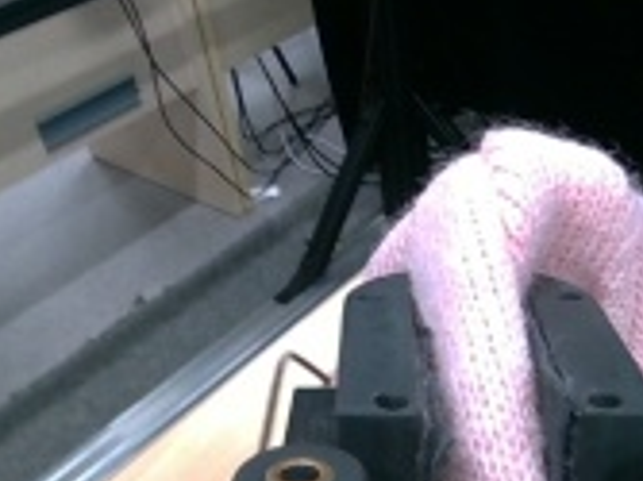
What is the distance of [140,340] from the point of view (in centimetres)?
158.4

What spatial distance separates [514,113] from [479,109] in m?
0.085

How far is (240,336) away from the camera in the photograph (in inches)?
61.07

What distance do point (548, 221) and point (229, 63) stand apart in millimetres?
1722

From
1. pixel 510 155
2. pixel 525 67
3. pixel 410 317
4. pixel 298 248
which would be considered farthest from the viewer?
pixel 298 248

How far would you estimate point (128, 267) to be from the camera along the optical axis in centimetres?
178.5

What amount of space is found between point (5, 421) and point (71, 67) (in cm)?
62.3

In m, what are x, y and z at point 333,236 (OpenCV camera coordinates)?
(0.026, -0.006, 1.667)

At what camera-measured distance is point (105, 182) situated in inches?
82.43

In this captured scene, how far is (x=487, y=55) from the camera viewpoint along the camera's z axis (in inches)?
66.61

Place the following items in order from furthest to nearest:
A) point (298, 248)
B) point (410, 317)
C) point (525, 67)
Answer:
1. point (298, 248)
2. point (525, 67)
3. point (410, 317)

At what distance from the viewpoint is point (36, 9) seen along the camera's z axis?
42.37 inches

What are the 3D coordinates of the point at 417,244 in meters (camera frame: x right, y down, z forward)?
(0.013, 0.001, 0.114)

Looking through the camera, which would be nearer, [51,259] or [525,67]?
[525,67]

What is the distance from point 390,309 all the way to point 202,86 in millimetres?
1699

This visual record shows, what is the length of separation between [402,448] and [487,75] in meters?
1.716

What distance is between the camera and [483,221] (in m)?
0.107

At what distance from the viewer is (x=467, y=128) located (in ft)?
6.005

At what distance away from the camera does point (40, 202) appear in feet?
6.726

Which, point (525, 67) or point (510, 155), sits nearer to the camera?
point (510, 155)

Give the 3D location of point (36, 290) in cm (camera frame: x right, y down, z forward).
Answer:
(-58.2, 10.6, 176.0)

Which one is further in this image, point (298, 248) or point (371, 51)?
point (298, 248)

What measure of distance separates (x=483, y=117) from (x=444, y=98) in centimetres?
9.9
